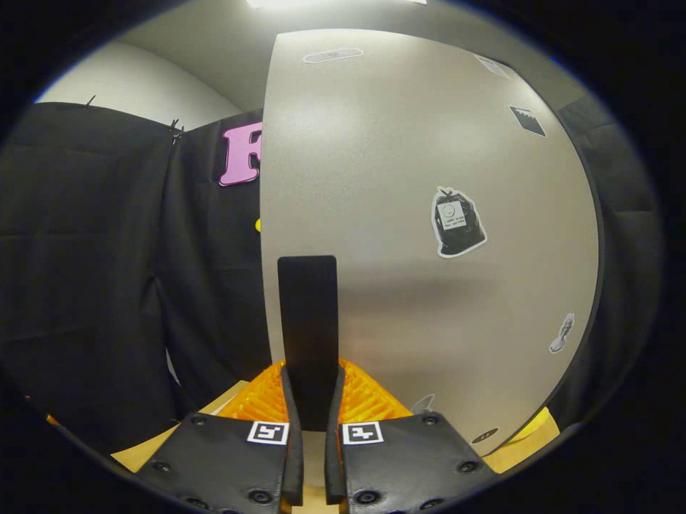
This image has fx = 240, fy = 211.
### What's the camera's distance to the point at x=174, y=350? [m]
0.745 m.

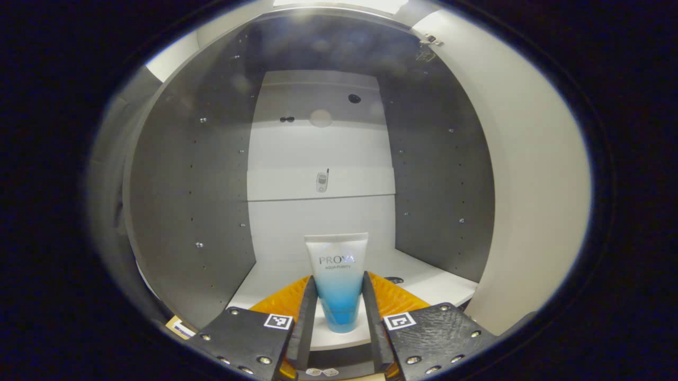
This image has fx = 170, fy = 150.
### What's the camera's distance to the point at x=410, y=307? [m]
0.071 m.

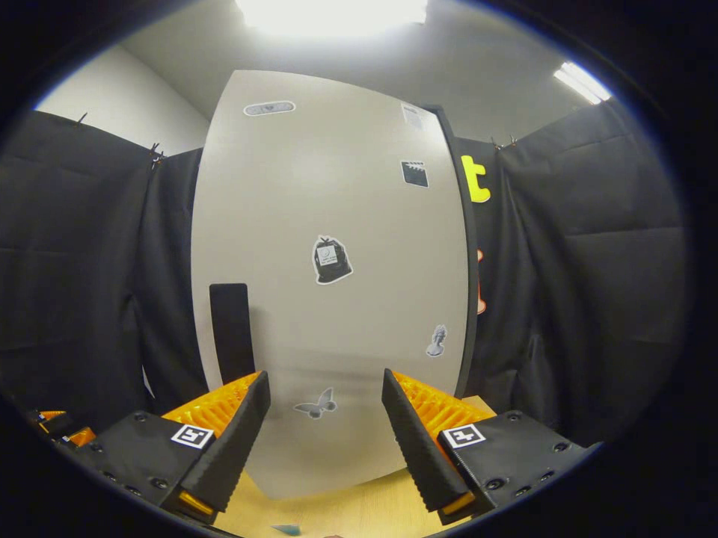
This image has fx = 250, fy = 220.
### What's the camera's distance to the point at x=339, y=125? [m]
0.266 m.

